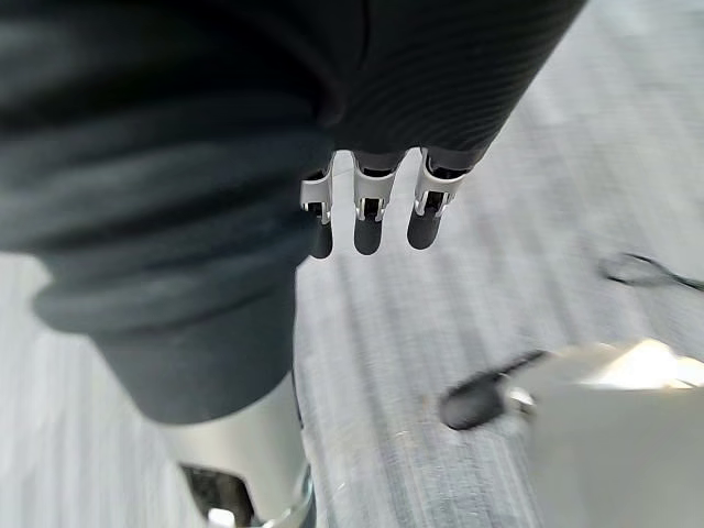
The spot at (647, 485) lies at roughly 144 millimeters from the camera.
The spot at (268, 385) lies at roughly 61 millimeters from the camera.
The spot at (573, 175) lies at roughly 570 millimeters from the camera.
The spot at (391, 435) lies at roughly 564 millimeters from the camera.
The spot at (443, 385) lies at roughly 556 millimeters from the camera.
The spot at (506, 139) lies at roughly 617 millimeters from the camera.
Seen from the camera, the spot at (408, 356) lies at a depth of 583 millimeters.
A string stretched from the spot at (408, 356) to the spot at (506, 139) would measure 438 millimeters.
